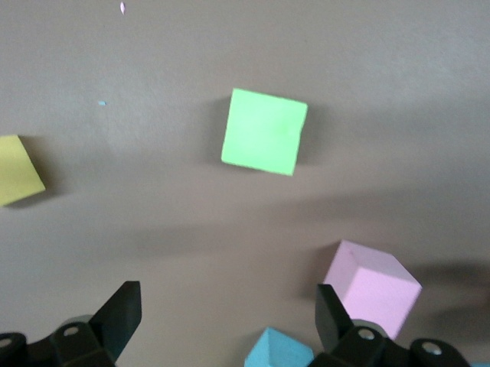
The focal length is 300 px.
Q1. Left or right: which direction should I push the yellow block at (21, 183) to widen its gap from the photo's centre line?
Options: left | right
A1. left

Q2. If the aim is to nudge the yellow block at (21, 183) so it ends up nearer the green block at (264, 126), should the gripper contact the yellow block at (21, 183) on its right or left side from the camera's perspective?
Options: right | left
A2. left

